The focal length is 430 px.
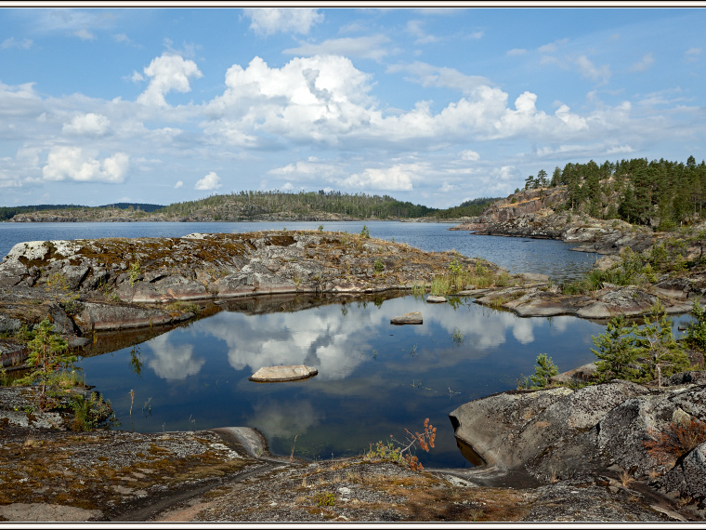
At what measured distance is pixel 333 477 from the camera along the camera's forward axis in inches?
422

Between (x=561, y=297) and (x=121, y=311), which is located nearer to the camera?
(x=121, y=311)

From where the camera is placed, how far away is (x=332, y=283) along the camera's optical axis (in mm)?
52799

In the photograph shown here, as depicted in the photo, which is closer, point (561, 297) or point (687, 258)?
point (561, 297)

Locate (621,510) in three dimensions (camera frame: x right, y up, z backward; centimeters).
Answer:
(522, -479, -828)

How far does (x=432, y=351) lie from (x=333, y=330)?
30.2 feet

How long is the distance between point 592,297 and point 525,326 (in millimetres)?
10235

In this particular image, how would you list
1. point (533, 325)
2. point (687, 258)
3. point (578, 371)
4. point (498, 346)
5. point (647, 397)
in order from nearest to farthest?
point (647, 397)
point (578, 371)
point (498, 346)
point (533, 325)
point (687, 258)

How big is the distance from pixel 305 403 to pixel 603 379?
13.3m

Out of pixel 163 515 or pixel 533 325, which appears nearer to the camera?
pixel 163 515

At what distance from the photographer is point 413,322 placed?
1434 inches

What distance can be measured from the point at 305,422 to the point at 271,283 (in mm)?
33958

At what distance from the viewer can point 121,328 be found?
111 feet

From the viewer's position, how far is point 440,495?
9.56 meters

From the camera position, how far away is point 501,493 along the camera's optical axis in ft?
33.1

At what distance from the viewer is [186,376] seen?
2441 centimetres

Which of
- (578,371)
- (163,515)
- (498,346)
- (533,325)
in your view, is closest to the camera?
(163,515)

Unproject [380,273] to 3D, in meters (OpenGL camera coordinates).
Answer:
(3.58, -1.16, -55.67)

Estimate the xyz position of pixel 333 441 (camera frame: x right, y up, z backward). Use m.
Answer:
(-0.80, -7.03, -17.04)

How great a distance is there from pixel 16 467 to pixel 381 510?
9.05 meters

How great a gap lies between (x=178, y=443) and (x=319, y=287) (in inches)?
1510

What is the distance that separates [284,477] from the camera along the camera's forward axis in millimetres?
11332

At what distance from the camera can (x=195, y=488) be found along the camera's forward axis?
11143 mm
